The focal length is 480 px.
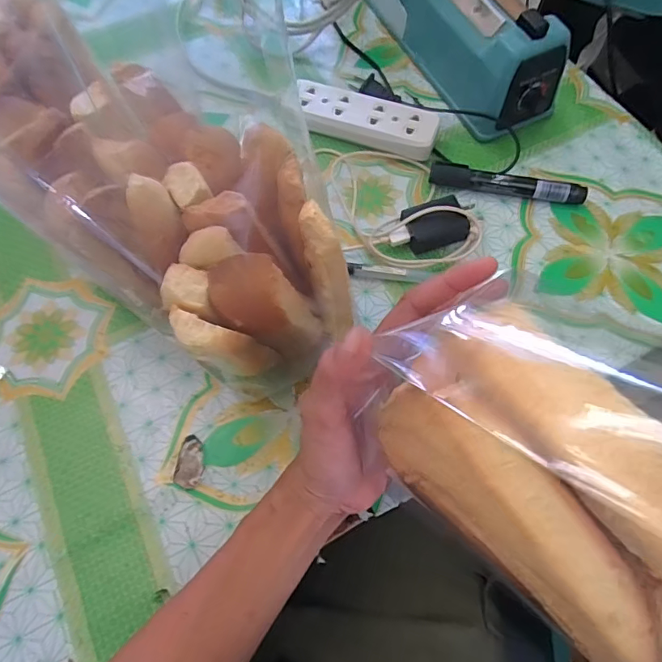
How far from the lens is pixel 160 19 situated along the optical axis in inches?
19.62

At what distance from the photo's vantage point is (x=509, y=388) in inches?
7.85

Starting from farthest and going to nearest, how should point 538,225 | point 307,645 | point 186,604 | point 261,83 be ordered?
1. point 261,83
2. point 538,225
3. point 307,645
4. point 186,604

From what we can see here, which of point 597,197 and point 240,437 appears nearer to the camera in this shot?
point 240,437

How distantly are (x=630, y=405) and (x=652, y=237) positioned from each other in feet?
0.894

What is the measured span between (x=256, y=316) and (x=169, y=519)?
158 mm

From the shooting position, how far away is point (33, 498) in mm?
321

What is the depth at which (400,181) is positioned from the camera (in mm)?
428

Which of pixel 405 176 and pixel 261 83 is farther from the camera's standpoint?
pixel 261 83

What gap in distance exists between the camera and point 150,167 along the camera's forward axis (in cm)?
27.0

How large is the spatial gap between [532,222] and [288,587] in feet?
1.106

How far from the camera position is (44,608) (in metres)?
0.294

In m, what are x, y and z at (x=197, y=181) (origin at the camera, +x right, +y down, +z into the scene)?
(-0.073, -0.082, 0.260)

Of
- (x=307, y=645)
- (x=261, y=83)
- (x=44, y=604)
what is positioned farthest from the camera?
(x=261, y=83)

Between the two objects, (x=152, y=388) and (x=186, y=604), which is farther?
(x=152, y=388)

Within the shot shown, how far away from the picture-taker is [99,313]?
38.2 cm

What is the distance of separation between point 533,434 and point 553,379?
0.029 m

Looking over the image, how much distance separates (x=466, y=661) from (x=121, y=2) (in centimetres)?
70.0

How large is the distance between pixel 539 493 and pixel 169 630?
207mm

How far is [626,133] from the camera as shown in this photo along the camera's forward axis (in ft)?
1.445

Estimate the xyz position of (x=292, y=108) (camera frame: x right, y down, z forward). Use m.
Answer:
(-0.035, -0.205, 0.438)

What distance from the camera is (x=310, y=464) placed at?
251mm

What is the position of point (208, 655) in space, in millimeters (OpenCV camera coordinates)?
(-64, 169, 249)
